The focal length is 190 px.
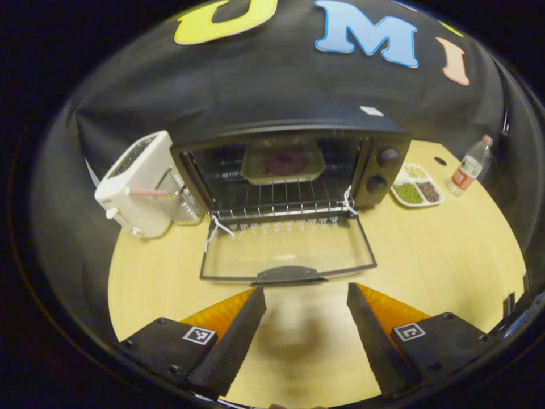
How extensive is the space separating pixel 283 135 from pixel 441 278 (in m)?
0.38

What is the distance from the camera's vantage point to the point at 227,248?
12.80 inches

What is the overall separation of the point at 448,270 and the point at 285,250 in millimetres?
330

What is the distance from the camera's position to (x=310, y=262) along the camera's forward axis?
0.924 feet

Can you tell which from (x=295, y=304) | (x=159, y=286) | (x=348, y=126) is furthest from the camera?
(x=159, y=286)

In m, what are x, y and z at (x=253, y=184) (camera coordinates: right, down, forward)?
(-0.038, -0.045, 0.353)

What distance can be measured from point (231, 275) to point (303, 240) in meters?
0.15

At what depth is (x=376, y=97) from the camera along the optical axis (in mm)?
406

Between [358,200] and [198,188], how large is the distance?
275 millimetres

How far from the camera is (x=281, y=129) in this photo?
0.659 feet

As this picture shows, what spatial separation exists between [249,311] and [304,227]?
240mm

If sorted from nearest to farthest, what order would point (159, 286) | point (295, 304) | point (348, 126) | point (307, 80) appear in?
1. point (348, 126)
2. point (295, 304)
3. point (159, 286)
4. point (307, 80)

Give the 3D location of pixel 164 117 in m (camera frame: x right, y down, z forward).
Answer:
(-0.365, -0.314, 0.449)

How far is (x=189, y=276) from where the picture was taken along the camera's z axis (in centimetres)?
29.7

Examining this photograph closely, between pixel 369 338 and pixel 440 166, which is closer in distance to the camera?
pixel 369 338

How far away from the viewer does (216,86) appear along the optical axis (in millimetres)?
394

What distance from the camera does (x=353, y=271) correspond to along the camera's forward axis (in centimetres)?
23.1

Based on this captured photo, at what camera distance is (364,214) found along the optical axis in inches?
12.89

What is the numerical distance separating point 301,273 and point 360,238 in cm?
13.3

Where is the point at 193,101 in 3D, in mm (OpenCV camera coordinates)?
(-251, -344, 423)

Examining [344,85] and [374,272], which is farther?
[344,85]

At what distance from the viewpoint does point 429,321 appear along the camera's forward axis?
4.6 centimetres
